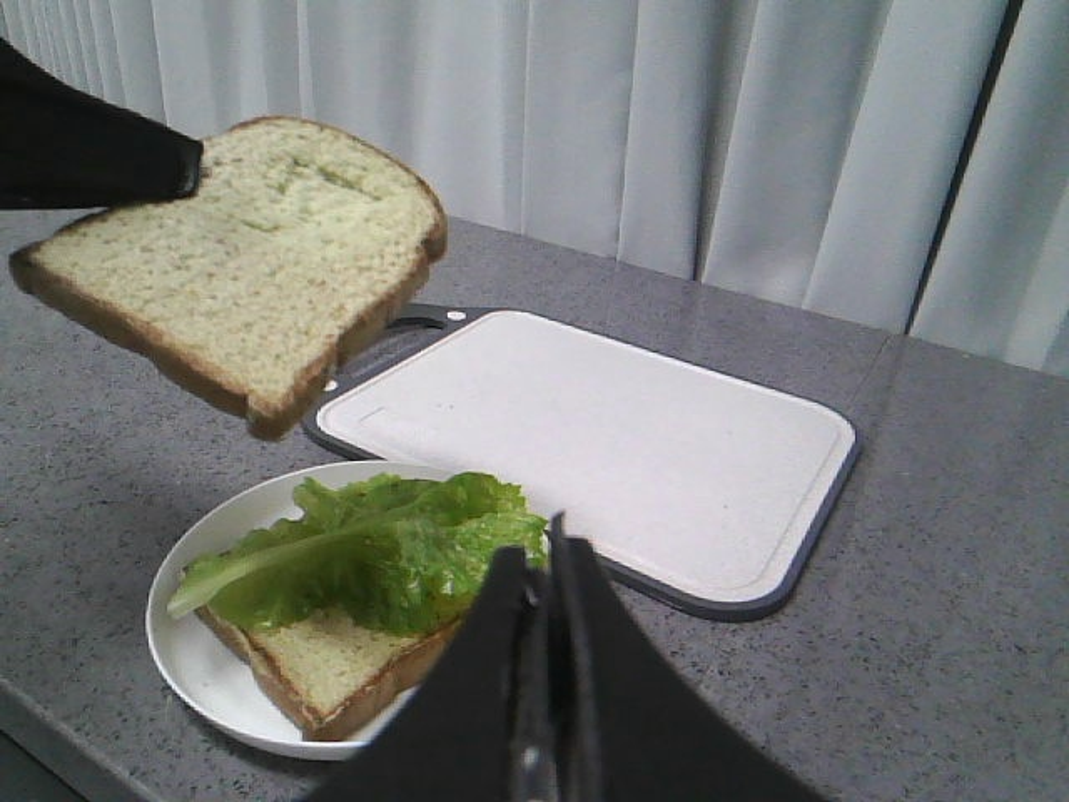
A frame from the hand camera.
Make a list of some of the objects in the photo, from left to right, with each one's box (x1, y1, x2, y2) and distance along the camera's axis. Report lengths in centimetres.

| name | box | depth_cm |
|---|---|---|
| white curtain | [0, 0, 1069, 376] | 71.7 |
| white plate | [145, 461, 449, 760] | 34.9 |
| green lettuce leaf | [169, 473, 546, 633] | 36.4 |
| white cutting board | [314, 311, 857, 620] | 48.5 |

